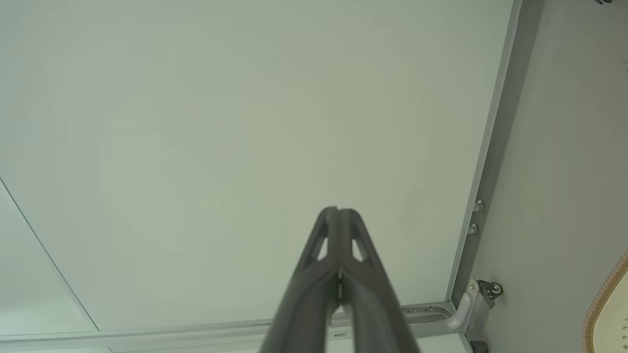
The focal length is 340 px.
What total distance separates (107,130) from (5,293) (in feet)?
2.296

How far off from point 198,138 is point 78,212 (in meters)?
0.394

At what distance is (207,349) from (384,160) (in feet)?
2.588

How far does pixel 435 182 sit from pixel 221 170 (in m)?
0.544

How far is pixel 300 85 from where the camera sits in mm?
733

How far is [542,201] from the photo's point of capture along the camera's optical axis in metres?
0.710

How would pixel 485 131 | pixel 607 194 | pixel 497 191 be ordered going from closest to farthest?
pixel 607 194 → pixel 485 131 → pixel 497 191

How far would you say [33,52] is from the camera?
0.681 meters

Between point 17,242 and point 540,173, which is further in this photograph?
point 17,242

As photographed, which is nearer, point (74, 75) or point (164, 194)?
point (74, 75)

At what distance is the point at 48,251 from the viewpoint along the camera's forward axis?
3.053 feet

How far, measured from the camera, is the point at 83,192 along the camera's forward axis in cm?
84.3

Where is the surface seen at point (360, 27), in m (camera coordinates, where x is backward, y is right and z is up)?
(-0.680, 0.095, 0.299)

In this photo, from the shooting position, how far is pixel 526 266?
0.775 metres

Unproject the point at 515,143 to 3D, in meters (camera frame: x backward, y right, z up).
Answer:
(-0.795, 0.491, 0.080)

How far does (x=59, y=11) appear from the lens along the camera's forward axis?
65.0 cm

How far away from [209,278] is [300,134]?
53.3cm

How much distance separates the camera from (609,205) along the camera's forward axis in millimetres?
539

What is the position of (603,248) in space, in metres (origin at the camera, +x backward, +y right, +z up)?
(-0.557, 0.512, -0.128)

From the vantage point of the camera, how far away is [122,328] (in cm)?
110.2

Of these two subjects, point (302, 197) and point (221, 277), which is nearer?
point (302, 197)

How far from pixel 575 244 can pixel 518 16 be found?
0.475 m

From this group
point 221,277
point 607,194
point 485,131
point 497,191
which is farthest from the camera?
point 221,277
